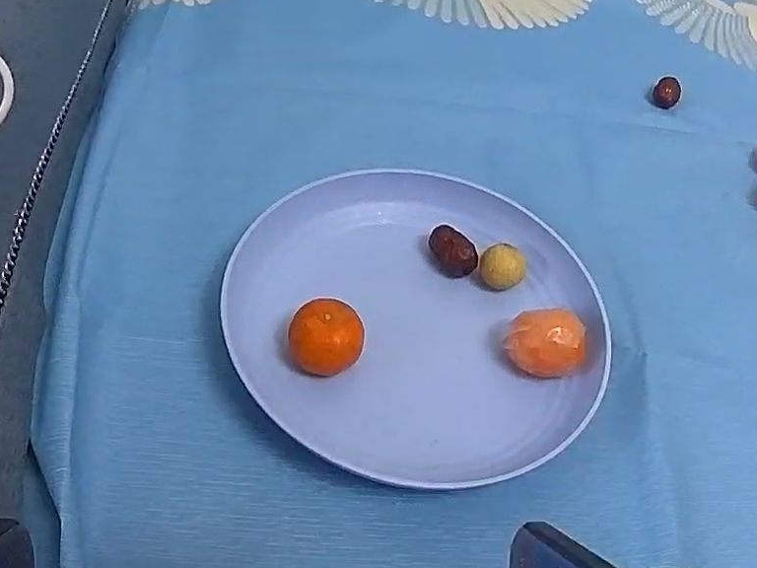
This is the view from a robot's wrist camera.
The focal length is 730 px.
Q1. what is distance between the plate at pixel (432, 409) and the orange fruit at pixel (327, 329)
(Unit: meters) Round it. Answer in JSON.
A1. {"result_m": 0.06}

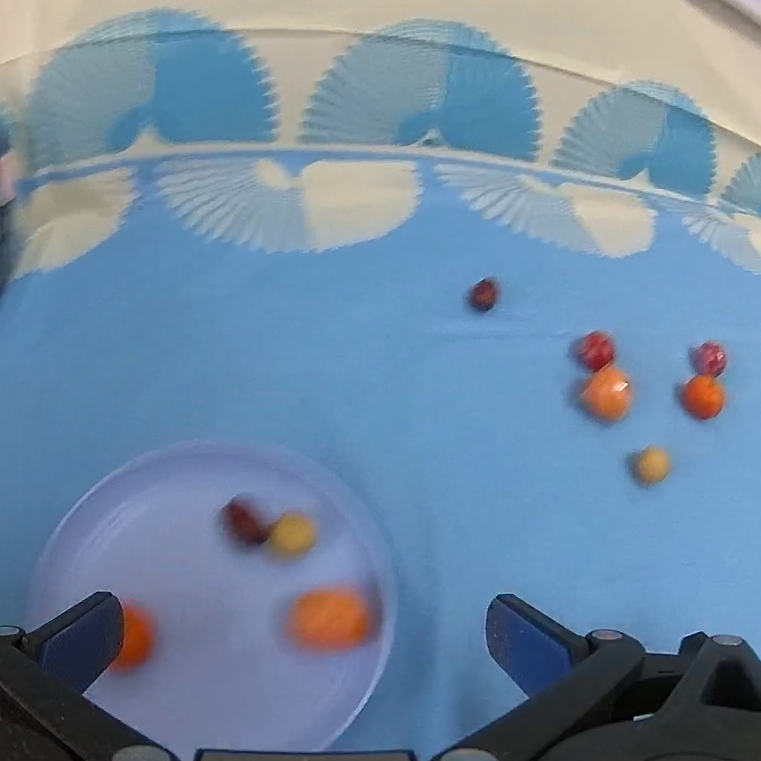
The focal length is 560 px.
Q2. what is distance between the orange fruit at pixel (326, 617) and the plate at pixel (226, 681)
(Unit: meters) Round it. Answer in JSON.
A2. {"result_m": 0.06}

